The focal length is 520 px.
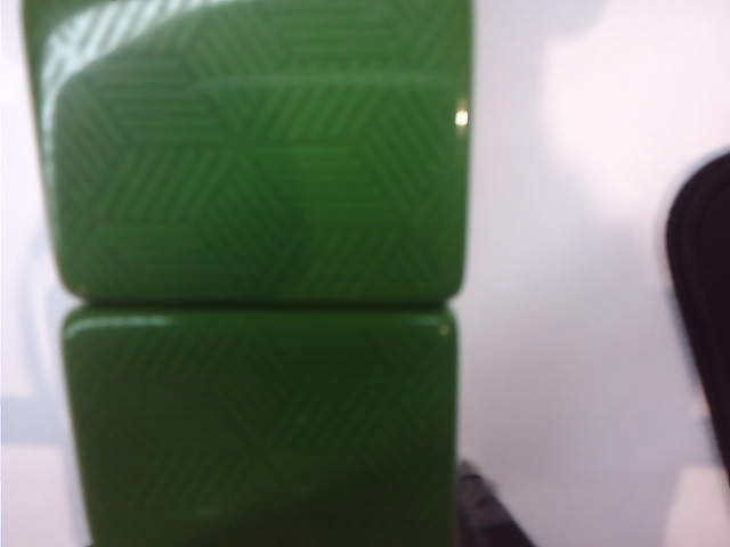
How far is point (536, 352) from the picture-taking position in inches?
4.01

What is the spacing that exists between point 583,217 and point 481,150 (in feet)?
0.074

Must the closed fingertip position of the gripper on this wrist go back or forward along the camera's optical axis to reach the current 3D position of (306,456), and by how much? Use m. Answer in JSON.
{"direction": "back", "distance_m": 0.037}

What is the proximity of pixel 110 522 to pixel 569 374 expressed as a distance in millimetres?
81

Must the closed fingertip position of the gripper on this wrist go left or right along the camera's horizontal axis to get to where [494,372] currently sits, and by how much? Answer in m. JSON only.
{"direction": "right", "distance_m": 0.033}

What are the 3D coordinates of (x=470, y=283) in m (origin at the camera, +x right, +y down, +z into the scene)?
(0.018, 0.002, 0.099)

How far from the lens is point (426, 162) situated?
50mm

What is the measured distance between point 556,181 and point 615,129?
0.013 m

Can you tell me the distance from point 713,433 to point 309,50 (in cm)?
10.6

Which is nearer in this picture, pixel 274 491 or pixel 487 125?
pixel 274 491

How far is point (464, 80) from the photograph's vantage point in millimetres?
49

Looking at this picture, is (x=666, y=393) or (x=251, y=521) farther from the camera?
(x=666, y=393)

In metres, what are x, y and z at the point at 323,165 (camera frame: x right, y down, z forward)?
(-0.005, -0.011, 0.051)

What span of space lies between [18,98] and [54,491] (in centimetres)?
8.1

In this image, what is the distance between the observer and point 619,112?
0.092 meters

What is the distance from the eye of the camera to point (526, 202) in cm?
9.6

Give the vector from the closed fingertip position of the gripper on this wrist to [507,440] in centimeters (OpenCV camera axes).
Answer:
(3.6, -0.4, 1.1)

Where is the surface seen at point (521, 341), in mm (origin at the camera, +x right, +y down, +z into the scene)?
(29, 13, 101)

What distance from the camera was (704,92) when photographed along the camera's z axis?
90 millimetres

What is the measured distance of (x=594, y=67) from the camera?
0.090m

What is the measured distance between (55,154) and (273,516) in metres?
0.045

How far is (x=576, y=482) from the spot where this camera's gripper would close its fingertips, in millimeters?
53

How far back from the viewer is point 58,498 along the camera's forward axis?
11.3 centimetres

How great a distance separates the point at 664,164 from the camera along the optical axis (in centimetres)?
9.3

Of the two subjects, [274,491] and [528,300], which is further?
[528,300]
